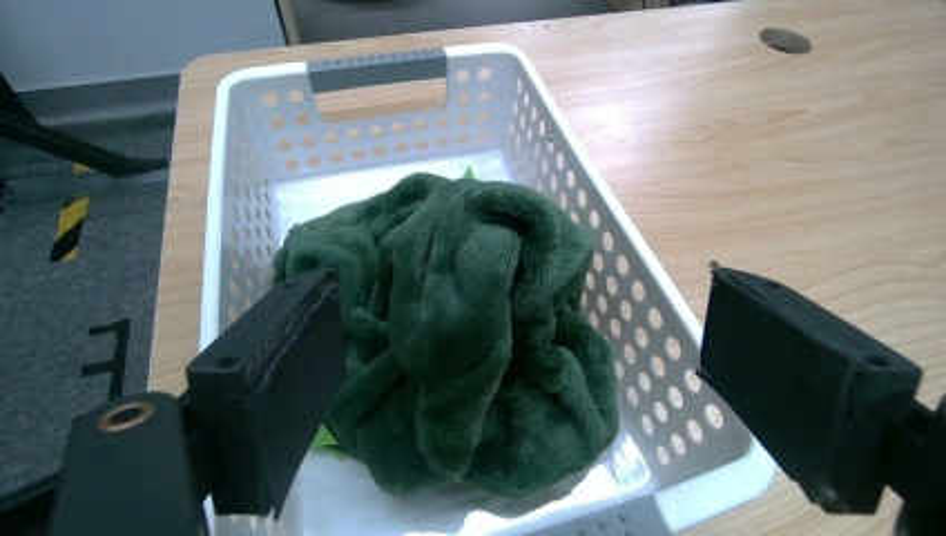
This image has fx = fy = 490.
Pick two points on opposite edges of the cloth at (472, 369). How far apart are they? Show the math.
Physical size ≈ 14.8 cm
Edge pixels: (405, 180), (516, 494)
Size in pixels = √((516 - 405)² + (494 - 180)²) = 333 px
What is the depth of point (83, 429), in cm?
5.8
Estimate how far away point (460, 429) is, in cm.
15.7
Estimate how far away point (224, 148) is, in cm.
22.2
